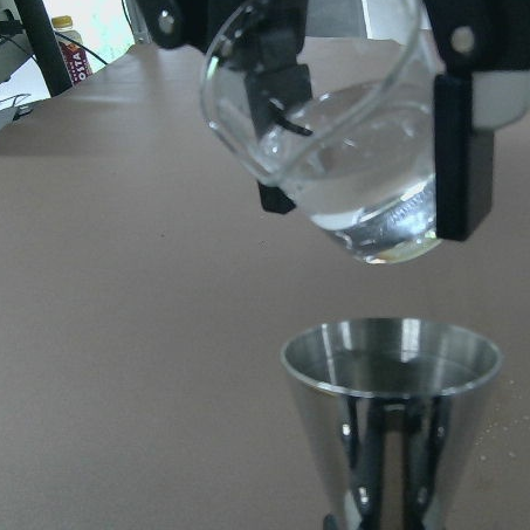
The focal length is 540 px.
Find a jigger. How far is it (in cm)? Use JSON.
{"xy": [390, 401], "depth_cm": 10.9}
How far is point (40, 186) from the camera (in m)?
0.603
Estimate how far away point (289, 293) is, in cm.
41.3
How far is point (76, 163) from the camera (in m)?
0.649
